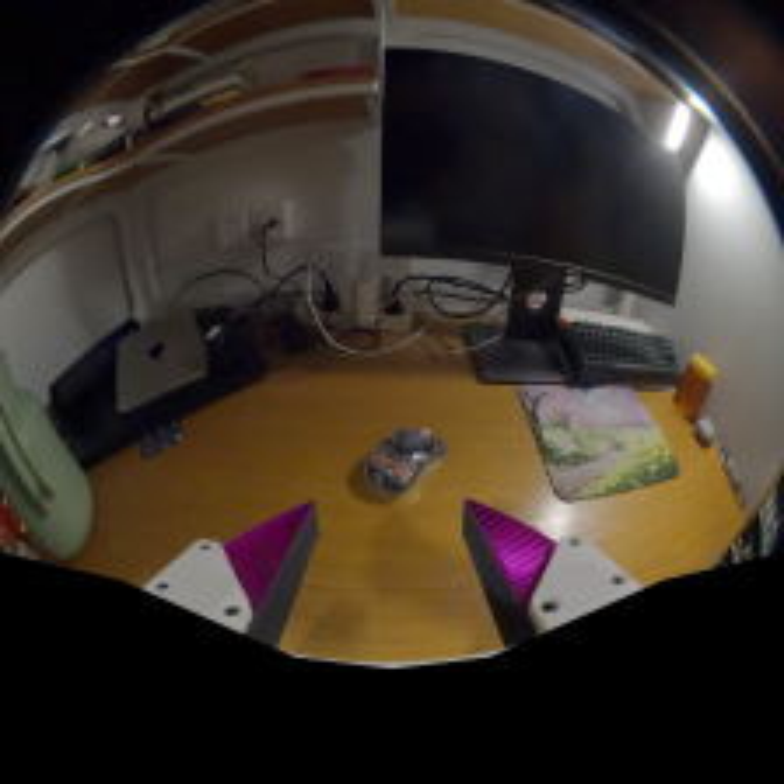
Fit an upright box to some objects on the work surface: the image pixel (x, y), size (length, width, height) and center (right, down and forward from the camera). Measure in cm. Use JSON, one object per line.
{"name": "gray game controller", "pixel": [404, 456], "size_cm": [8.3, 5.1, 3.4], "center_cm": [1.3, 7.4, 32.0]}

